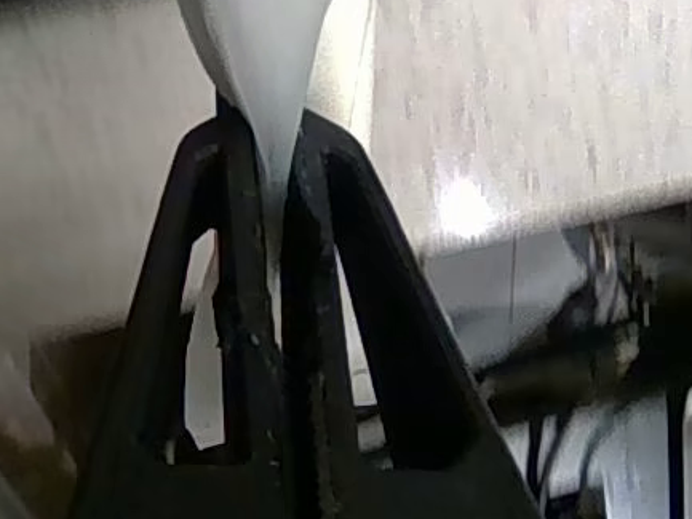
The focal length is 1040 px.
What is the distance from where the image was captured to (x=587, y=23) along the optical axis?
0.767ft

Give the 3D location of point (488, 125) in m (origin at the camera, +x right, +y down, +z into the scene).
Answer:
(0.033, -0.032, 0.251)

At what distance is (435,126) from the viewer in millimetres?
248

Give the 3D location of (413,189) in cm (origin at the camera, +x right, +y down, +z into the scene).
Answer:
(1.6, -1.8, 26.5)

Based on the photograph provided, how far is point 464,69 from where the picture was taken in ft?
0.774

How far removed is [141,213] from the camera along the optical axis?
0.815 feet

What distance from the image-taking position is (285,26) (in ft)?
0.362

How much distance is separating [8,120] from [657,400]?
281 millimetres

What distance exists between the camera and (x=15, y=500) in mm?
839

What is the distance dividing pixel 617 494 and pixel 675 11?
0.839 feet

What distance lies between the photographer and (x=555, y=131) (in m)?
0.258

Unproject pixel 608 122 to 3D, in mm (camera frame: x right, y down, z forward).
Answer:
(62, -34, 260)

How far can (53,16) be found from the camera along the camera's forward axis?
20.1 centimetres

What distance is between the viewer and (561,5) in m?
0.228
